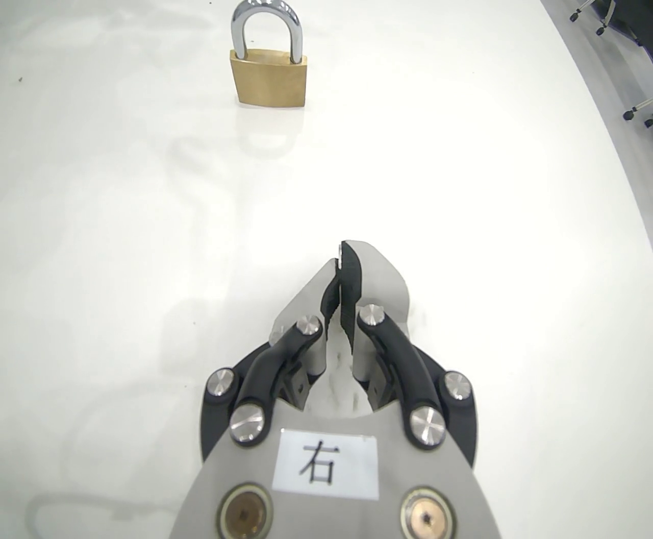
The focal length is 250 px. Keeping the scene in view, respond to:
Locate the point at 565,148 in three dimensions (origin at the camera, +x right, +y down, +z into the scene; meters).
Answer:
(0.212, -0.097, 0.210)

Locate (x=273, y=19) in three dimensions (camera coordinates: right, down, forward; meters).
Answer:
(-0.048, -0.192, 0.186)

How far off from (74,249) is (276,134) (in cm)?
13.8

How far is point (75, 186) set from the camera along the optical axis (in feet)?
0.435

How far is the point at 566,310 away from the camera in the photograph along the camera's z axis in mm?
170

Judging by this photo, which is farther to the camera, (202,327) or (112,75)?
(112,75)

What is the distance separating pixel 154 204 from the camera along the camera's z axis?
5.44 inches

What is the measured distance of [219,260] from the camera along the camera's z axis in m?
0.137

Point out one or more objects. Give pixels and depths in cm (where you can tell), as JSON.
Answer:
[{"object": "brass padlock", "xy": [268, 77], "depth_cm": 14.5}, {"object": "key", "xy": [344, 252]}]

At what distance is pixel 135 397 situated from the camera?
114 mm

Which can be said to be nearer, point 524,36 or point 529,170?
point 529,170

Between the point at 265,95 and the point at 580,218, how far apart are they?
0.264 meters

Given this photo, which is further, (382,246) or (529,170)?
(529,170)

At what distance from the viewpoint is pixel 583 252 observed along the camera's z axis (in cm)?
18.6

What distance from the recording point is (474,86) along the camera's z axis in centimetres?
20.6

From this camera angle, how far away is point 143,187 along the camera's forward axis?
5.48 inches

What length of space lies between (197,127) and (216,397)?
0.161 m

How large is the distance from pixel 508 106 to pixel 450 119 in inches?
2.65
